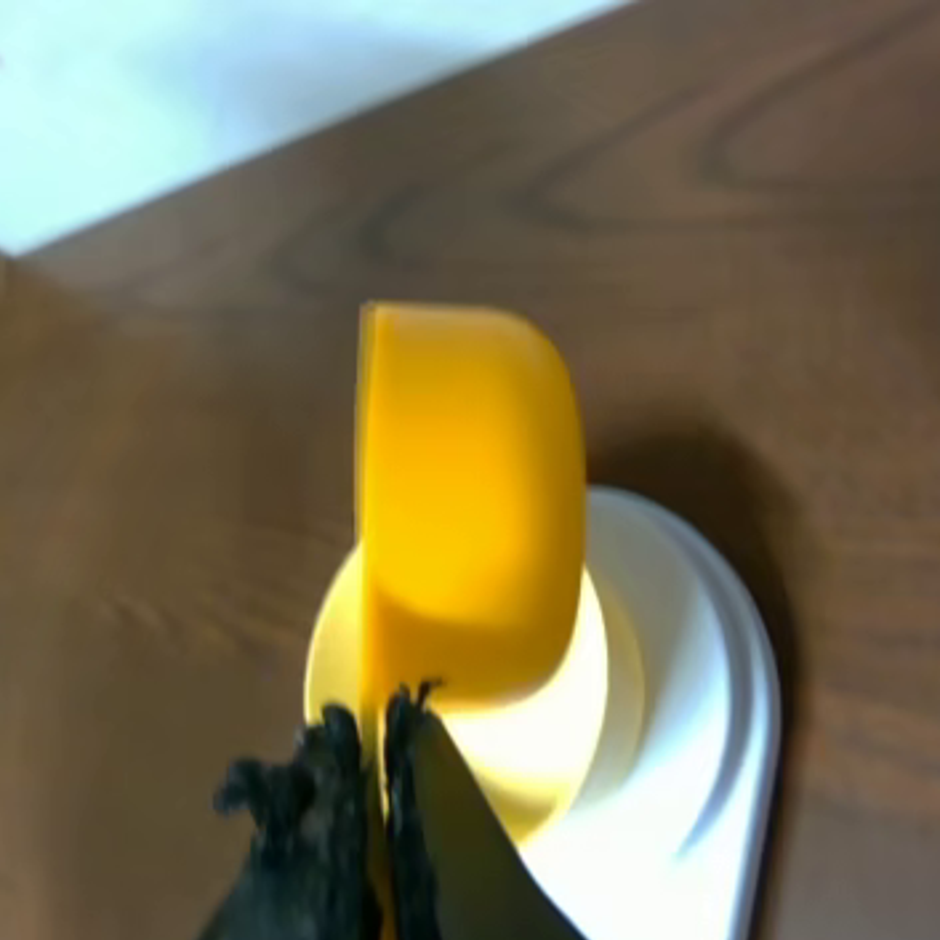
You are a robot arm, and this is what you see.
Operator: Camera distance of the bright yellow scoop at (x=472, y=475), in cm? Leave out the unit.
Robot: 10.9
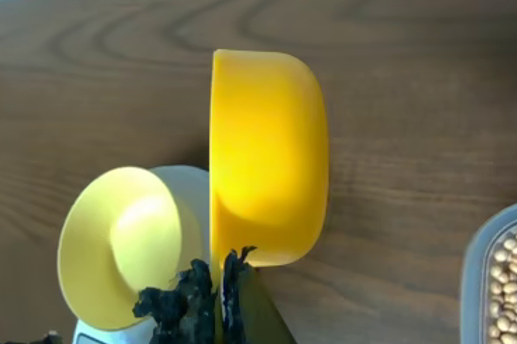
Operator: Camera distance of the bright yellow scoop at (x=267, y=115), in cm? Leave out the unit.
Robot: 11.0
